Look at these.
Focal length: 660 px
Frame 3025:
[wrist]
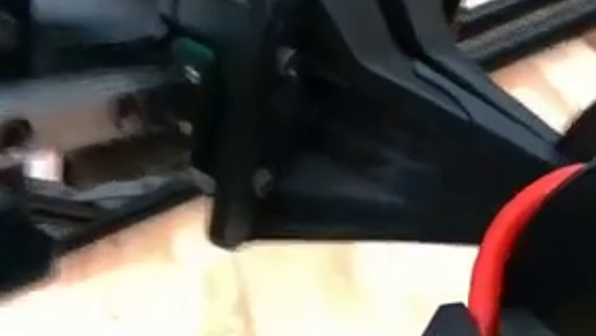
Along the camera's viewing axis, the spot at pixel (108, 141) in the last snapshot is 12.9 cm out.
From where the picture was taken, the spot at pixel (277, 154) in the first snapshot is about 13.3 cm away.
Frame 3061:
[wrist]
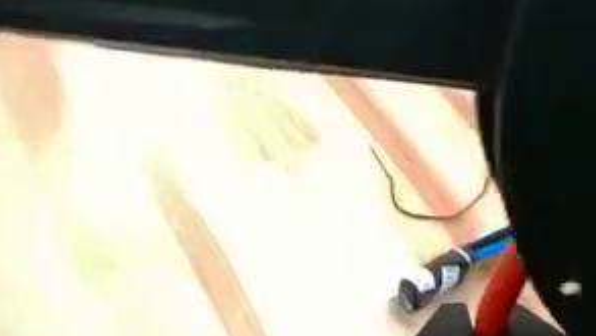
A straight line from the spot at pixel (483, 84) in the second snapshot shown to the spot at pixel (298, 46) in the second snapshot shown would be 2.2 cm long.
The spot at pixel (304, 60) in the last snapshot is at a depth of 7.9 cm.
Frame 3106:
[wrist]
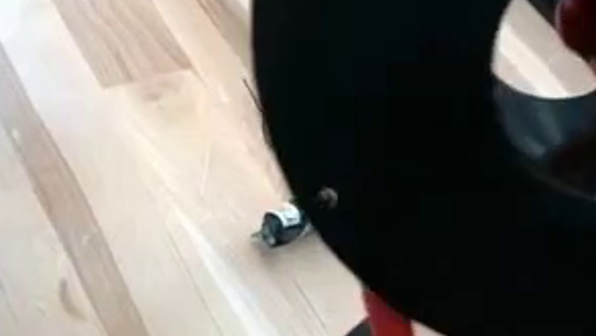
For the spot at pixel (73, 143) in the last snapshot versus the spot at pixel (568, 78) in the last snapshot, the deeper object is the spot at pixel (568, 78) in the last snapshot.
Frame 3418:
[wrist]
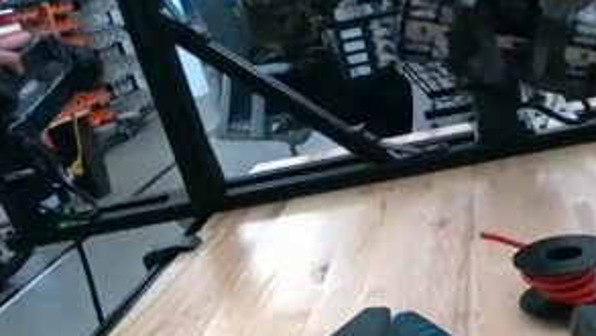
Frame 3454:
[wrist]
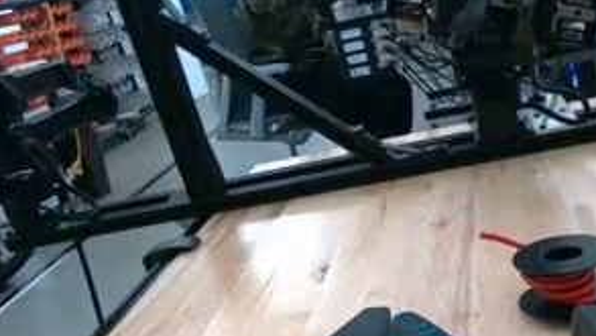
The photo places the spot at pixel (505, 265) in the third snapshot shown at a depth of 6.2 cm.
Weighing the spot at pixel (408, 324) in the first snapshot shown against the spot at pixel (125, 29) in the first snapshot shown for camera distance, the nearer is the spot at pixel (125, 29) in the first snapshot shown.
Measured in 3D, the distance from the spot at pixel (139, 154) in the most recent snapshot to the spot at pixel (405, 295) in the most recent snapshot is 459.0 cm.
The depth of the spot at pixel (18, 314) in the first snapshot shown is 49.8 cm.
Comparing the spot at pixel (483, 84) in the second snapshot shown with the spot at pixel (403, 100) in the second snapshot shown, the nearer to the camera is the spot at pixel (483, 84) in the second snapshot shown.
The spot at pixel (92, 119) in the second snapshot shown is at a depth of 35.8 cm.
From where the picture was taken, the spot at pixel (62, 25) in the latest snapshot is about 536.5 cm away.
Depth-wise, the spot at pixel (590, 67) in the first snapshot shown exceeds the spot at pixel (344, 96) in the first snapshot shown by 33.9 cm.
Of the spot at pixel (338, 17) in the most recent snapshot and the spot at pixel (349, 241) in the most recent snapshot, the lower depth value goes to the spot at pixel (349, 241) in the most recent snapshot.
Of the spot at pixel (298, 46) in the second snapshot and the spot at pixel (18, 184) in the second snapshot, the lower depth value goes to the spot at pixel (298, 46) in the second snapshot.
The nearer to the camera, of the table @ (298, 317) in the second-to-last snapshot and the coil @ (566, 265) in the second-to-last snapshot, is the coil.
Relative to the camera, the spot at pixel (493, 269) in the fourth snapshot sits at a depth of 49.0 cm.
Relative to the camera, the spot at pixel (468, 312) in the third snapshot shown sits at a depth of 6.5 cm.
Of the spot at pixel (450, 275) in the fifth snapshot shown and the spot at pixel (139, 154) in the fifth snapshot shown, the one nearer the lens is the spot at pixel (450, 275) in the fifth snapshot shown.
